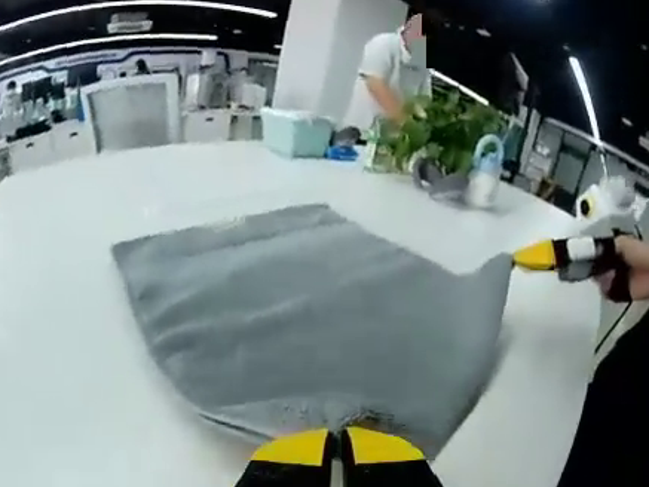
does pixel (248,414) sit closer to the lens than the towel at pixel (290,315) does Yep
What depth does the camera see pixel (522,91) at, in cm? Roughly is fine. Approximately 170 centimeters
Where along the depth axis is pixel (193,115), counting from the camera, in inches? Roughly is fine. Approximately 91 inches
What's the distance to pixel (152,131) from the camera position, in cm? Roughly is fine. Approximately 103 centimeters
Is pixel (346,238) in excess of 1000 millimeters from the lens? Nope
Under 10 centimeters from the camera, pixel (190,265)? Nope
